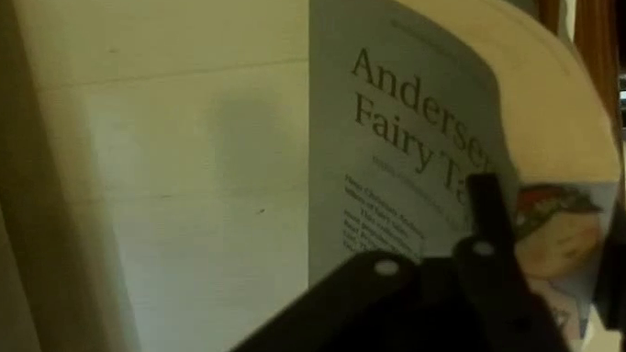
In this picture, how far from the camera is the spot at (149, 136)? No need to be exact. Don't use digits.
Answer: Forty-nine centimetres.
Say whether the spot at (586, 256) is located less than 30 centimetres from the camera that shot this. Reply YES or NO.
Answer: YES.
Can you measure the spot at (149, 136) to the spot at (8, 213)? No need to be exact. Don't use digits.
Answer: Eleven centimetres.
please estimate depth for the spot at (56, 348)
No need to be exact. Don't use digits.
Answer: Fifty-two centimetres.
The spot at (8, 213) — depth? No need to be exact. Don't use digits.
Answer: Fifty centimetres.
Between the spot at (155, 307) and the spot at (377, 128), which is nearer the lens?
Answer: The spot at (377, 128).
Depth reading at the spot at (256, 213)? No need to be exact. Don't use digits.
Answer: Forty-nine centimetres.
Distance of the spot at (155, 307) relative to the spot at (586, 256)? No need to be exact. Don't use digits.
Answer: Forty-five centimetres.
